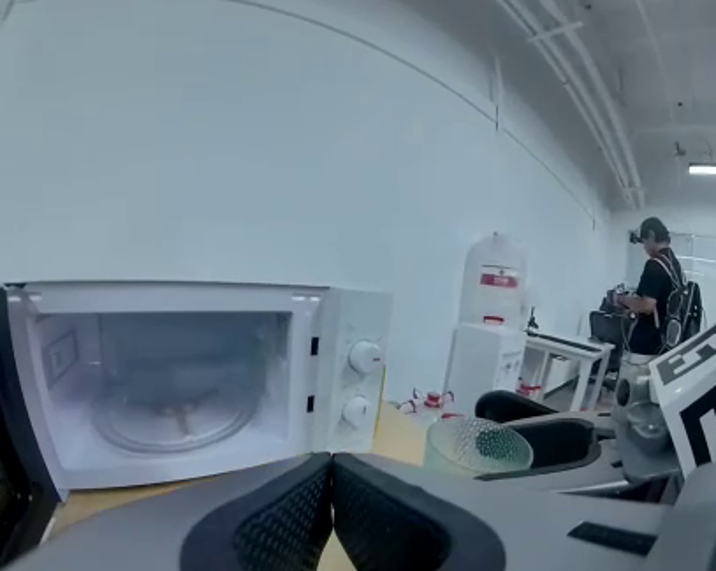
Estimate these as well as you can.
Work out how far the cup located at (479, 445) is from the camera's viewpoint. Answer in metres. 0.179 metres
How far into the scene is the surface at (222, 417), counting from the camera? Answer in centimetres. 31.6 centimetres
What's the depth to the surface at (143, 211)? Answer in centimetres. 64.9 centimetres
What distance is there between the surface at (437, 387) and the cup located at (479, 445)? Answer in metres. 1.330 metres
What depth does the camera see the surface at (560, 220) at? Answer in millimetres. 2148 millimetres
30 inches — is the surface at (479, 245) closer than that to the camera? no
